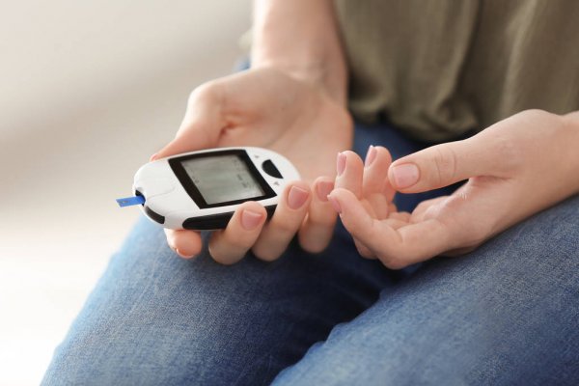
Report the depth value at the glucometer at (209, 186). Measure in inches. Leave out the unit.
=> 21.8
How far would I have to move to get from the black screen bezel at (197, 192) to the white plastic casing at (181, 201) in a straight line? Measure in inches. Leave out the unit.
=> 0.6
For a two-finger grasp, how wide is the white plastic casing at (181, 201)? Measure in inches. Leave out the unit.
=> 1.6
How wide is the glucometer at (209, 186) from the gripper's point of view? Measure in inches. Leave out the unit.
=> 1.7
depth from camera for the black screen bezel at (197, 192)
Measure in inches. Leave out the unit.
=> 21.5
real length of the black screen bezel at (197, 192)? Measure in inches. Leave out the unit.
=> 2.2
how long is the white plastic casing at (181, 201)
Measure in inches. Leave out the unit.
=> 3.6
